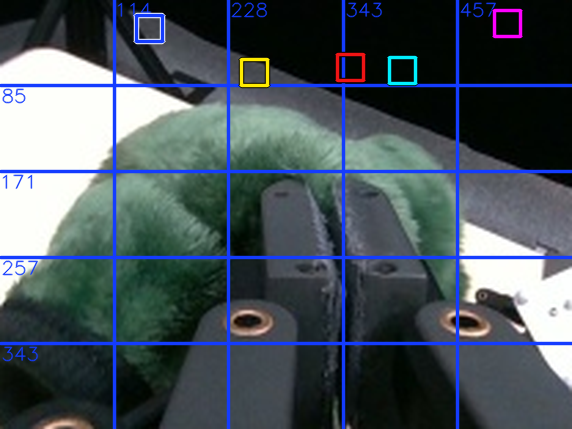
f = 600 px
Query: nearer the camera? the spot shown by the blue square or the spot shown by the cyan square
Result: spot shown by the cyan square
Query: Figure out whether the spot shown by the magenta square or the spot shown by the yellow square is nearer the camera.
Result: spot shown by the magenta square
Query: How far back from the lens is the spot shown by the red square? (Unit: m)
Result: 1.41
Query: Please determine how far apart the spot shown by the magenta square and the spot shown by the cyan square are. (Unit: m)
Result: 0.25
